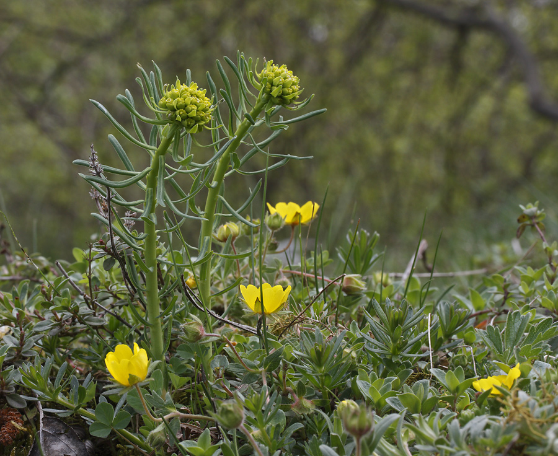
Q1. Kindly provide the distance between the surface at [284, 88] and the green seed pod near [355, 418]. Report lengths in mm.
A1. ~99 mm

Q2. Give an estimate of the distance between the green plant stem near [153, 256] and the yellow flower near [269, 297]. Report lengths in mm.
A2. ~39 mm

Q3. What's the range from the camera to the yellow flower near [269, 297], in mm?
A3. ~232 mm

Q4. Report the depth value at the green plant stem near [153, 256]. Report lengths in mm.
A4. ~231 mm

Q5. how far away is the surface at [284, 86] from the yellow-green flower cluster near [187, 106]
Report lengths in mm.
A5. ~31 mm

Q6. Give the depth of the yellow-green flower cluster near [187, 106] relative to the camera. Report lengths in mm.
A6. ~212 mm

